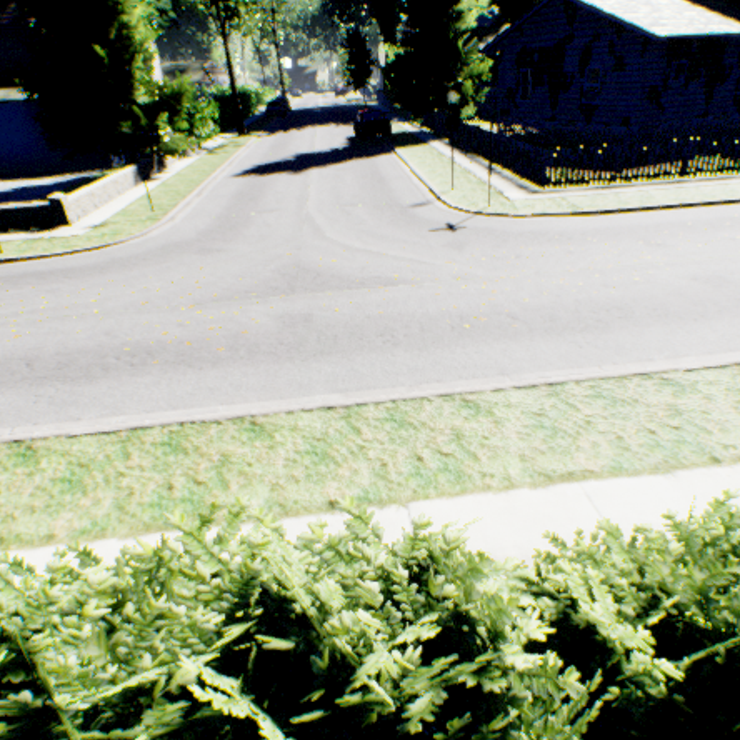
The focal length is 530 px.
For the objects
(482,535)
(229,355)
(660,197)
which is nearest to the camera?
(482,535)

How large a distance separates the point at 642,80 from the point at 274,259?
20.4 m

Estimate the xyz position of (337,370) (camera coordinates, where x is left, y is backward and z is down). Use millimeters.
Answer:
(466, -7991, 32)

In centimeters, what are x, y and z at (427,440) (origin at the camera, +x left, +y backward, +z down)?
(-67, -608, 83)

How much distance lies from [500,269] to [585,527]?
7.66 meters

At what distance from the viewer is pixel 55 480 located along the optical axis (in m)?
6.01

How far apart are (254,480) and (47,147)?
31937 mm

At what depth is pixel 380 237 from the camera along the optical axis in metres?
14.3

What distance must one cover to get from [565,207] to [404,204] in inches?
204

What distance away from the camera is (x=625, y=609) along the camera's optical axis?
3.08 meters

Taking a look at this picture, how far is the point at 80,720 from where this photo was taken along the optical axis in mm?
2643

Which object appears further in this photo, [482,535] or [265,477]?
[265,477]

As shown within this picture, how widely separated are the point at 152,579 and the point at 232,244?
12.6 meters

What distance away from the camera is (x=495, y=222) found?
14.9m

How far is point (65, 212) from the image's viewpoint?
17.4m

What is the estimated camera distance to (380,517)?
507 centimetres

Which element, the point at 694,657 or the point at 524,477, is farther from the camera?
the point at 524,477

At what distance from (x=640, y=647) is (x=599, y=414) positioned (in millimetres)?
3804

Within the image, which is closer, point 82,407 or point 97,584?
point 97,584

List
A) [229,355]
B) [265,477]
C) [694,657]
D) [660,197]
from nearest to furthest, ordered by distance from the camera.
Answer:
[694,657], [265,477], [229,355], [660,197]

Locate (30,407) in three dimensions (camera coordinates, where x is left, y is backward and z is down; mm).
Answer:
(4729, -7743, 549)

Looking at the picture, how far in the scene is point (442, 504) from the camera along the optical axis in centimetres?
515

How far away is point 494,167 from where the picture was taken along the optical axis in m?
22.5
